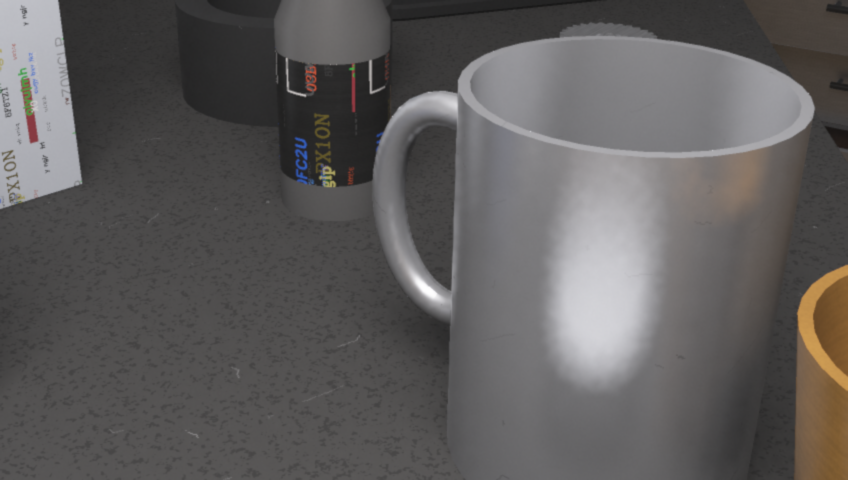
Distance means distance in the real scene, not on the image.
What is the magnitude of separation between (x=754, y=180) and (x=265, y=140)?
1.021ft

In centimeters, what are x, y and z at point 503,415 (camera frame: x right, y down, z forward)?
(2.0, 4.5, 29.3)

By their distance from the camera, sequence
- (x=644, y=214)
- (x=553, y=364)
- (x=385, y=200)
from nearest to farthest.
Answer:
(x=644, y=214) → (x=553, y=364) → (x=385, y=200)

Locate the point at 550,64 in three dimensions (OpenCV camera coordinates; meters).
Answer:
(0.035, -0.049, 0.321)

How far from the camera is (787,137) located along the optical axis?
25.9cm

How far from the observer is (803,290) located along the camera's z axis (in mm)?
414

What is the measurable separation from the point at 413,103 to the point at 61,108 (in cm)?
20.0

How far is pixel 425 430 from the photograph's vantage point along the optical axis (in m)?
0.336

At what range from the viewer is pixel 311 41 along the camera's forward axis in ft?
1.390

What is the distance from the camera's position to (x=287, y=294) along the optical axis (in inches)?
15.94

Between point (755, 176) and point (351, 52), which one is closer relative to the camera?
point (755, 176)

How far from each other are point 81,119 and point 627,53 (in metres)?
0.315

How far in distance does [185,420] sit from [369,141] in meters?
0.150

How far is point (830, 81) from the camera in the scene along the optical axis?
1.867 meters

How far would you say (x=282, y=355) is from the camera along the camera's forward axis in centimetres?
37.0

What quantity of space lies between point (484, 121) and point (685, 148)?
3.39 inches

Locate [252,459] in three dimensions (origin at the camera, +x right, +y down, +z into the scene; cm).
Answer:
(-4.8, 6.1, 32.3)

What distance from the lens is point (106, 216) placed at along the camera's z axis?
45.7 centimetres

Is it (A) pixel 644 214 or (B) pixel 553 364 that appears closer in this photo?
(A) pixel 644 214

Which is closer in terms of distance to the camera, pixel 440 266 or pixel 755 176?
pixel 755 176

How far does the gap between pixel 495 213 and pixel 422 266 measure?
0.270ft

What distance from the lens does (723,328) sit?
273 mm

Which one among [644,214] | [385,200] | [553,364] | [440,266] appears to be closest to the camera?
[644,214]
